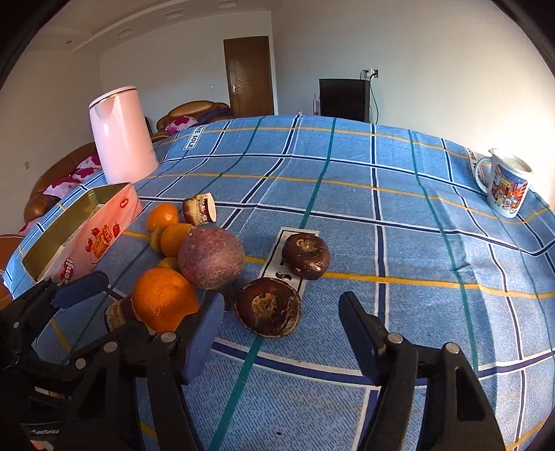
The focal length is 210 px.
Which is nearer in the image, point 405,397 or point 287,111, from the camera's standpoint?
point 405,397

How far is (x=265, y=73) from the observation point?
329.1 centimetres

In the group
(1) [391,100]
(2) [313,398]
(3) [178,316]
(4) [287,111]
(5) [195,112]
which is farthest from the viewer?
(4) [287,111]

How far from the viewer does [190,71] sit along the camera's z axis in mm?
2813

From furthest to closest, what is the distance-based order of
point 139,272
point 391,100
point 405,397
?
point 391,100
point 139,272
point 405,397

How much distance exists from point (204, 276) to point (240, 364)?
0.199 feet

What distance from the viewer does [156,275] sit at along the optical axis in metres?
0.12

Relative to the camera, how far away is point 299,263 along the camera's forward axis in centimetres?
15.0

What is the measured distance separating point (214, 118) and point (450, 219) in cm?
357.8

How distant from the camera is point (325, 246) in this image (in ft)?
0.53

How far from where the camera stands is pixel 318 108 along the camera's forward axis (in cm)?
199.4

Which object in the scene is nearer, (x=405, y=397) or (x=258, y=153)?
(x=405, y=397)

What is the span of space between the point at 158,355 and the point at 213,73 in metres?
4.50

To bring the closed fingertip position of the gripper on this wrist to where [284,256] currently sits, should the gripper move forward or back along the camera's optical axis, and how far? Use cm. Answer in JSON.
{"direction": "forward", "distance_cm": 3.0}

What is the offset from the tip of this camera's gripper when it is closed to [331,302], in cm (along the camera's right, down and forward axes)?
(3.5, 0.9, 1.4)

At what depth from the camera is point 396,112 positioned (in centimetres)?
113.6

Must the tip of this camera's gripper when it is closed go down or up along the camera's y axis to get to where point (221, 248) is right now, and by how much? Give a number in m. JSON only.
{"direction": "up", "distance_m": 0.030}

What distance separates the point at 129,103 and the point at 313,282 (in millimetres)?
465

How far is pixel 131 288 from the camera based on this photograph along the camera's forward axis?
158 mm

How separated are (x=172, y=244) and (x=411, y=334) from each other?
7.75 inches

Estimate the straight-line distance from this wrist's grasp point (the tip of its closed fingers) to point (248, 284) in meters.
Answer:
0.02

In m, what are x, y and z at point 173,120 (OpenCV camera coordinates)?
(-1.815, -2.033, 2.911)

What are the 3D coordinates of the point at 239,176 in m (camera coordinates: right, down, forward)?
(-0.062, -0.095, 0.312)

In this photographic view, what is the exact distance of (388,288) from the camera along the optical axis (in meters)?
0.15

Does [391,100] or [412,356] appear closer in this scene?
[412,356]

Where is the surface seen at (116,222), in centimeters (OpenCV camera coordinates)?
(-21.3, -2.2, 21.7)

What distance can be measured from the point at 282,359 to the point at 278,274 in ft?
0.23
